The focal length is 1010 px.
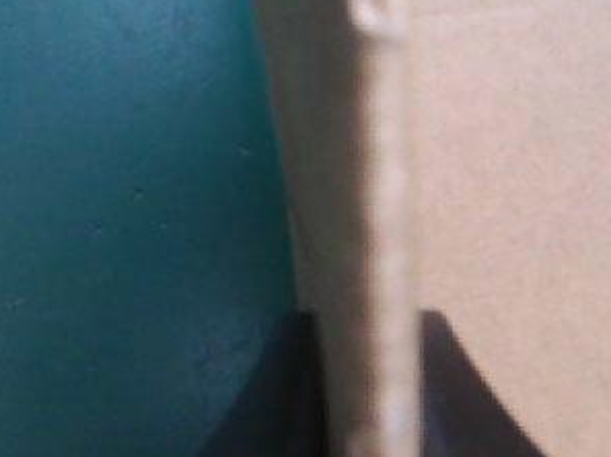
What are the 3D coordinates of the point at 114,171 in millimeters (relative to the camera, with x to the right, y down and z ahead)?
(-50, -15, 271)

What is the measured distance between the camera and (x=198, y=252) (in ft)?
0.905

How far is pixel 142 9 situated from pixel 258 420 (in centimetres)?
19.0

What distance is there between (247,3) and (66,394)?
0.372 feet

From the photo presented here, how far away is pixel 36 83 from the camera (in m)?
0.265

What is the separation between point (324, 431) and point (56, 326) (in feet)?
0.631

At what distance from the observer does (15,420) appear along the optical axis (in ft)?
0.908

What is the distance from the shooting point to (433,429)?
9.1cm

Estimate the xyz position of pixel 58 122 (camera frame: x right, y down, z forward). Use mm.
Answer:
(-64, -28, 267)

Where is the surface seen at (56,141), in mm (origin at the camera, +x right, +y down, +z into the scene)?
(-65, -23, 268)

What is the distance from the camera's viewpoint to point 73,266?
273 mm

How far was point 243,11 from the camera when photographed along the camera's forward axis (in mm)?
269

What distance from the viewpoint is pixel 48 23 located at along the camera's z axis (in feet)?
0.862

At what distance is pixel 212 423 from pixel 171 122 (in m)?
0.082

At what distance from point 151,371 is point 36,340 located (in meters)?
0.031

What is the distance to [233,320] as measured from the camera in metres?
0.279

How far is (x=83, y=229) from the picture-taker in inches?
10.70

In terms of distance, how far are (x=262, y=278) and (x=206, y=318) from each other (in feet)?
0.059
